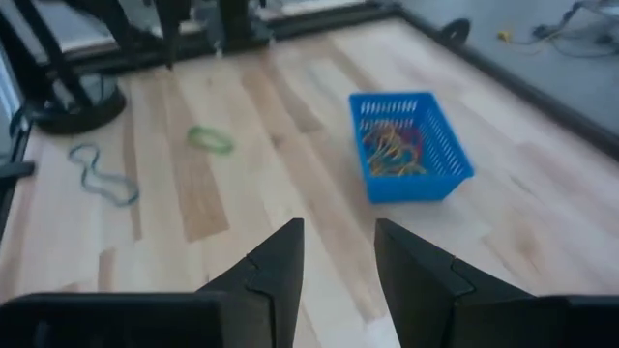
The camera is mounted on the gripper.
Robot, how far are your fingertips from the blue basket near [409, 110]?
362 millimeters
